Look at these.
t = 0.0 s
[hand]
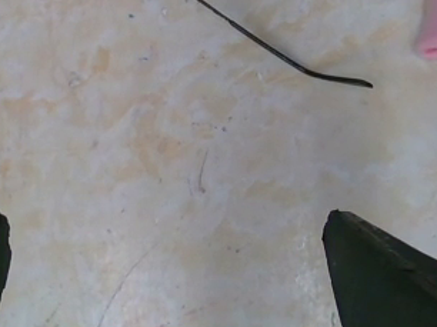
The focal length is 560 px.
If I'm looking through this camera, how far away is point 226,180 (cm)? 35.1 centimetres
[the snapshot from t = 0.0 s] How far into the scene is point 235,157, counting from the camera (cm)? 35.1 centimetres
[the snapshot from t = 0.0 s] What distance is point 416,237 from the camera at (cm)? 31.0 centimetres
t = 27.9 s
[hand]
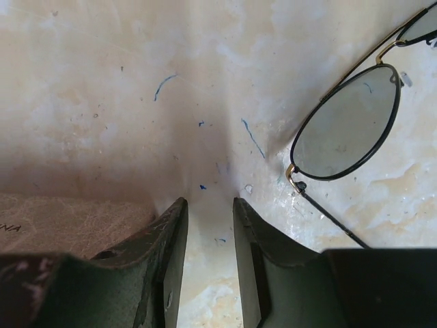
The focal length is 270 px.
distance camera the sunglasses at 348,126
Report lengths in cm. 11.3 centimetres
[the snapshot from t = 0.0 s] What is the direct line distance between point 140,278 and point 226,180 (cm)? 8.7 centimetres
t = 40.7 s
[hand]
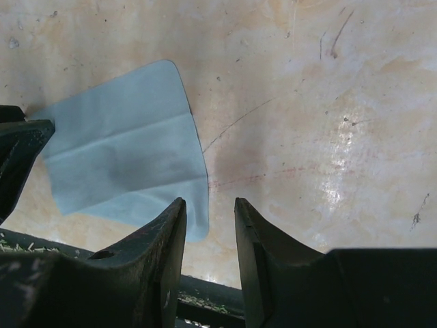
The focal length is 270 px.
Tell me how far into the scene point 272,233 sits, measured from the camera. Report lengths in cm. 9.3 centimetres
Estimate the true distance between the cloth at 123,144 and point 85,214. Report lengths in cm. 7.4 centimetres
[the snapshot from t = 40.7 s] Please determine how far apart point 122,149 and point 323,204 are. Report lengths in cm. 15.2 centimetres
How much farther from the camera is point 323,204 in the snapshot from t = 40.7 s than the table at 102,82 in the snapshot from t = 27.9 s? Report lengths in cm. 4.4 centimetres
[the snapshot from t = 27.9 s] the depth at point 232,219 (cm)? 15.5 centimetres
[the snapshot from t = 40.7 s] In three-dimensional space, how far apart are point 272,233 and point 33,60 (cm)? 22.1 centimetres
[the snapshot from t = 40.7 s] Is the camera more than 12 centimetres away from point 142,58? yes
